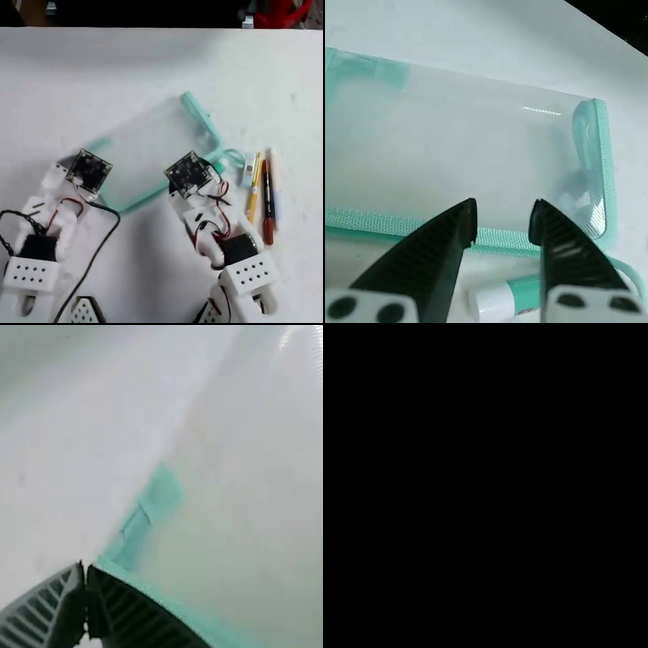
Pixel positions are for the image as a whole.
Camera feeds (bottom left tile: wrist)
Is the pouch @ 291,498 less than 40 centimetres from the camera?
yes
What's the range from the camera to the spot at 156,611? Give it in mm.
111 millimetres
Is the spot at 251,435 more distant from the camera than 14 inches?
no
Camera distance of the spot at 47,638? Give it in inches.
3.9 inches
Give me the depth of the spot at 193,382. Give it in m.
0.263 metres
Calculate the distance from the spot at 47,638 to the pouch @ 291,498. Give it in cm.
14.0 centimetres
